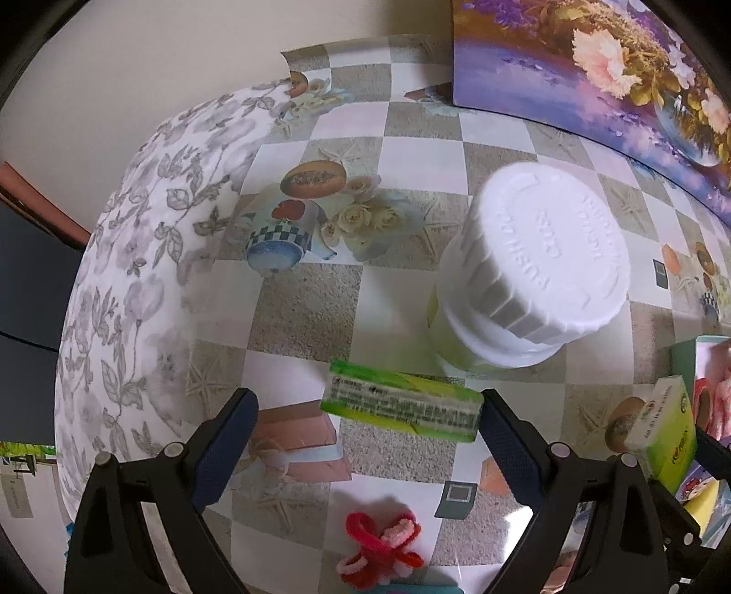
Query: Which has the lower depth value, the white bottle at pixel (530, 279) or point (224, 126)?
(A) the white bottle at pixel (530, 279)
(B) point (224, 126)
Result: A
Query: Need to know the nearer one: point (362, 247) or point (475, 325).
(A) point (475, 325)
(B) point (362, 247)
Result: A
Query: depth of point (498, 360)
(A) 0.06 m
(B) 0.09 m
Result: B
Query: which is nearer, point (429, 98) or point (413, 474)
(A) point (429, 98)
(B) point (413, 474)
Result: B
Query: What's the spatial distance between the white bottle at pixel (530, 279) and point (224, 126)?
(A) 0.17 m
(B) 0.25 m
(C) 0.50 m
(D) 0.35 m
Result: D
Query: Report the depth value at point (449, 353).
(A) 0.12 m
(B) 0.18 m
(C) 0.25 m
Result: A
